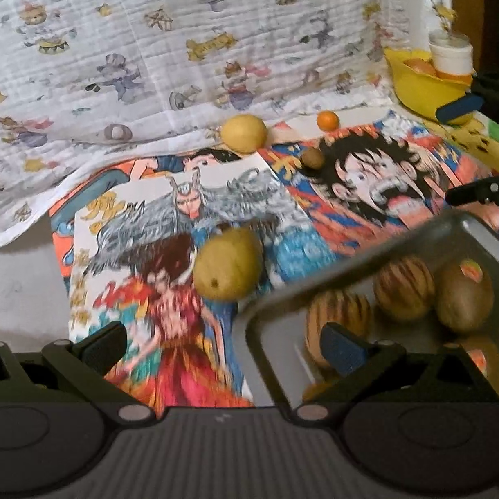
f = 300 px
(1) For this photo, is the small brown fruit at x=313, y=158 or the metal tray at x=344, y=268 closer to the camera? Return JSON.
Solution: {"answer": "metal tray"}
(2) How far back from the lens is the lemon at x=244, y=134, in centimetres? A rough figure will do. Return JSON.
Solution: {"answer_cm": 38}
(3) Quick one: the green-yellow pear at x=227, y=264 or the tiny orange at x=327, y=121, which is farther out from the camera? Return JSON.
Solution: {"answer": "tiny orange"}
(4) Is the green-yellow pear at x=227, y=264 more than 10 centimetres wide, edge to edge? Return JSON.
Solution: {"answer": false}
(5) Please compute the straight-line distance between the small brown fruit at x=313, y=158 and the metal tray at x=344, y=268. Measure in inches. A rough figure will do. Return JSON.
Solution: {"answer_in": 7}
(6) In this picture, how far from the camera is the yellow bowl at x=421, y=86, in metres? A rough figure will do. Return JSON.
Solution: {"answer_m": 0.37}
